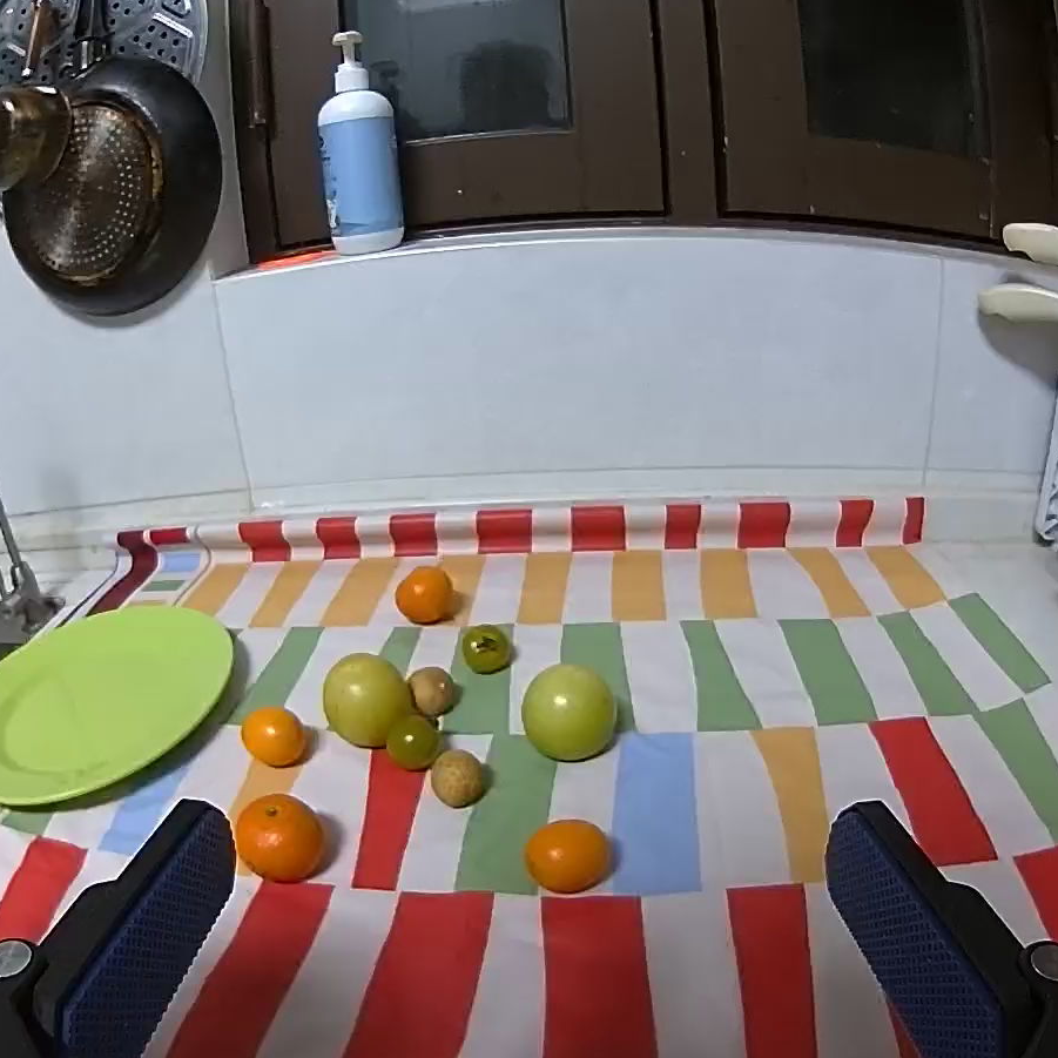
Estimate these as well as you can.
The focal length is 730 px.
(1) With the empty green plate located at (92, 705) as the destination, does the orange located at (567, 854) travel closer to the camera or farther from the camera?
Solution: farther
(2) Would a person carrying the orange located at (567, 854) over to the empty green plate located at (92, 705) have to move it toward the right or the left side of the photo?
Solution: left
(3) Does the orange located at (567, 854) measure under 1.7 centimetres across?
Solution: no
